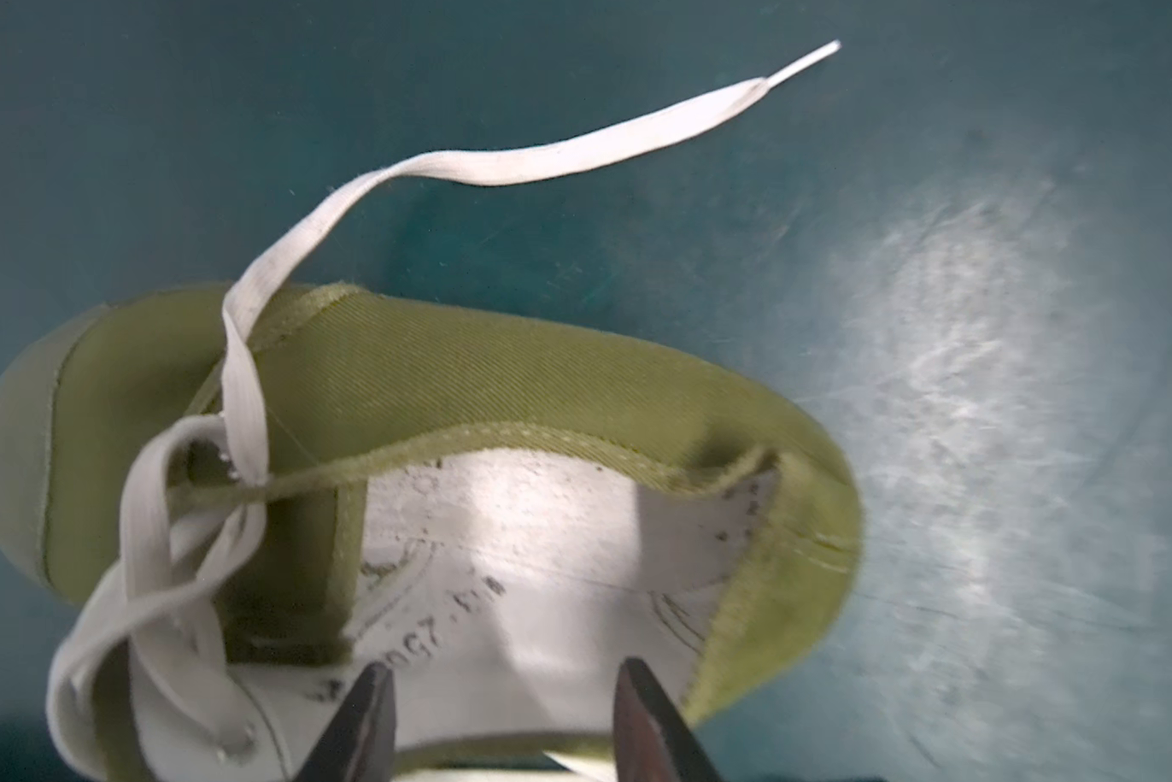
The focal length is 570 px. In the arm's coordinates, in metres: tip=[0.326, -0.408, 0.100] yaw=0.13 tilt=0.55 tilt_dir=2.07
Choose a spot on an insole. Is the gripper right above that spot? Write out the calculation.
Insole: at (536, 571)
Where the gripper would land: (552, 589)
Gap right in the image ≈ -0.003 m
Gap up in the image ≈ 0.004 m
Image right, in the arm's axes = (cos(yaw), sin(yaw)) = (cos(0.13), sin(0.13)) = (0.992, 0.130)
Image up, in the arm's axes = (-sin(yaw), cos(yaw)) = (-0.130, 0.992)
Move = gap right * image right + gap up * image up = -0.003 * (0.992, 0.130) + 0.004 * (-0.130, 0.992) = (-0.003, 0.004) m
Target = tip + move = (0.326, -0.408) + (-0.003, 0.004) = (0.323, -0.404) m
Distance to move = sqrt((-0.003)^2 + 0.004^2) = 0.005 m
Lined up (within 0.02 m)? 0.005 < 0.02, so yes
